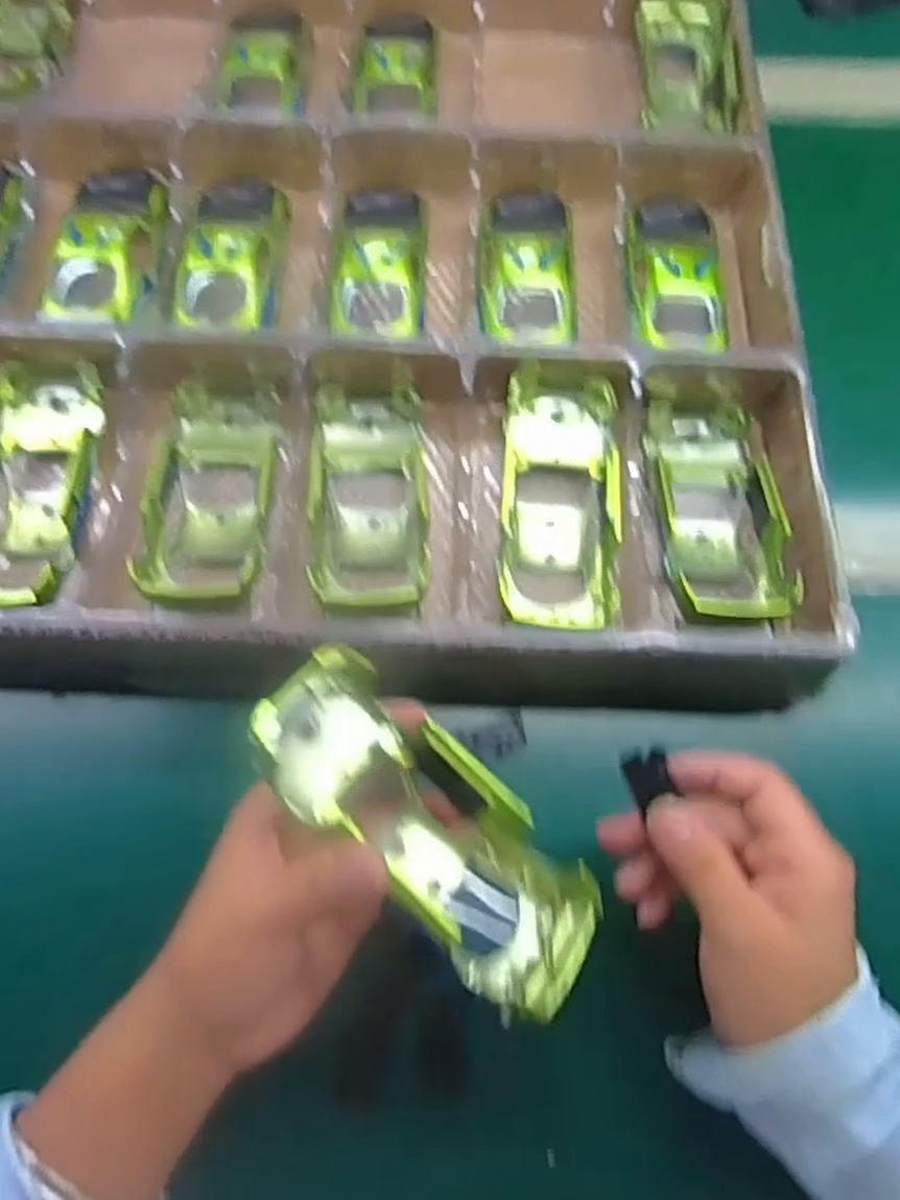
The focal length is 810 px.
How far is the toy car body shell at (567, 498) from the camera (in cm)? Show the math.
Endpoints: (564, 374), (556, 630)
Physical size ≈ 12.3 cm
Size in pixels = sqrt((564 - 556)^2 + (630 - 374)^2) = 256 px
Depth = focal length * physical size / size in pixels = 810 * 12.3 / 256 = 38.9 cm
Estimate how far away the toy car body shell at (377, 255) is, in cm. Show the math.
Endpoints: (380, 191), (376, 336)
Physical size ≈ 7.8 cm
Size in pixels = sqrt((380 - 376)^2 + (336 - 191)^2) = 145 px
Depth = focal length * physical size / size in pixels = 810 * 7.8 / 145 = 43.6 cm
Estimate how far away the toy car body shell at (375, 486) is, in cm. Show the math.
Endpoints: (366, 397), (366, 610)
Physical size ≈ 10.0 cm
Size in pixels = 610 - 397 = 213 px
Depth = focal length * physical size / size in pixels = 810 * 10.0 / 213 = 38.0 cm
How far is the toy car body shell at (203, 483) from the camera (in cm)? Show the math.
Endpoints: (221, 392), (187, 606)
Physical size ≈ 10.1 cm
Size in pixels = sqrt((221 - 187)^2 + (606 - 392)^2) = 217 px
Depth = focal length * physical size / size in pixels = 810 * 10.1 / 217 = 37.7 cm
